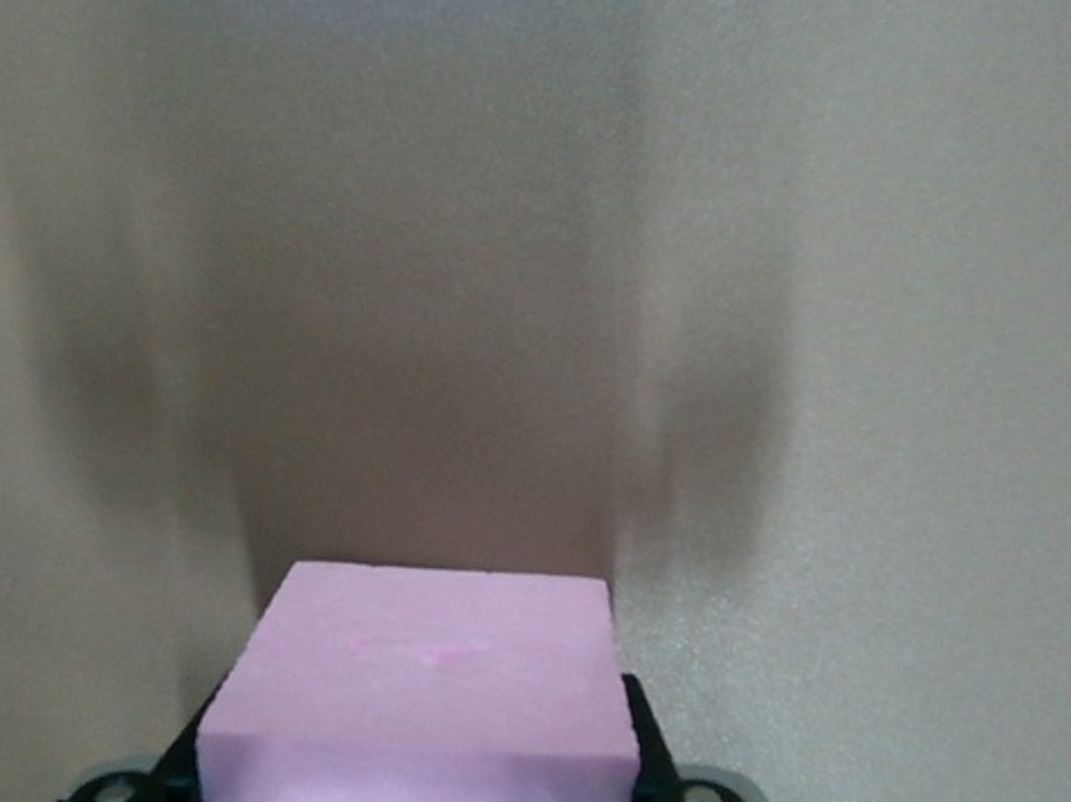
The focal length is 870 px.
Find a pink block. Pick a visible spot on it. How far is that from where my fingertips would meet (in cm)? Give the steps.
Where the fingertips would meet: pixel (433, 740), depth ≈ 16.4 cm
Pink block: pixel (418, 760), depth ≈ 11.6 cm
Ahead = object depth - fingertip depth = 11.6 - 16.4 = -4.8 cm
Right of the fingertips ≈ 0.1 cm
Down from the fingertips ≈ -1.6 cm
Straight-line distance = sqrt(ahead^2 + right^2 + down^2) = sqrt((-4.8)^2 + 0.1^2 + (-1.6)^2) = 5.1 cm
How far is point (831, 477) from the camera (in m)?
0.161
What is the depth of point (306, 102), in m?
0.157
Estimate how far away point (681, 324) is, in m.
0.158
